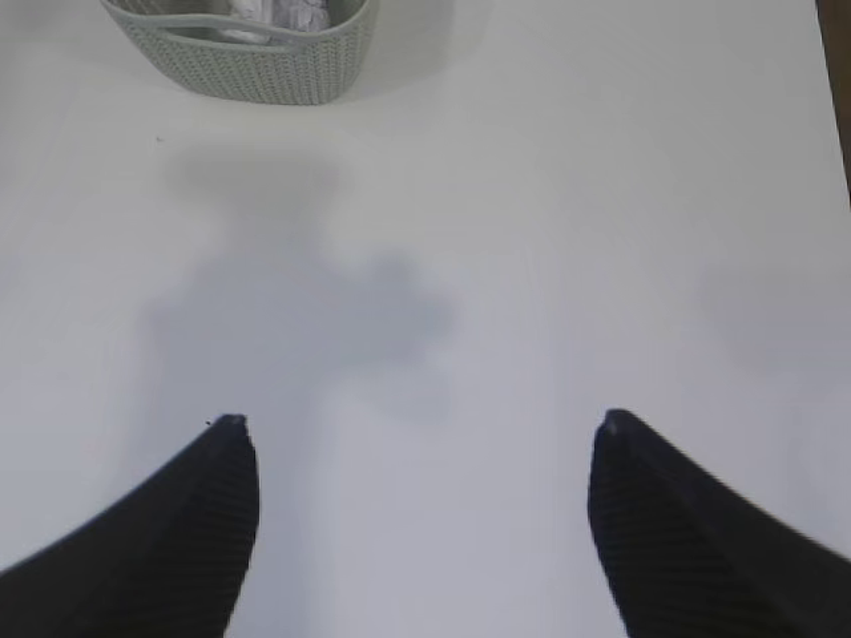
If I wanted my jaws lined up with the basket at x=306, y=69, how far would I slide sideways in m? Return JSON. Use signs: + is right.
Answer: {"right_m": -0.060}
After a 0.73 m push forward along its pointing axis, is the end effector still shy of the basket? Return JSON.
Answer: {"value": false}
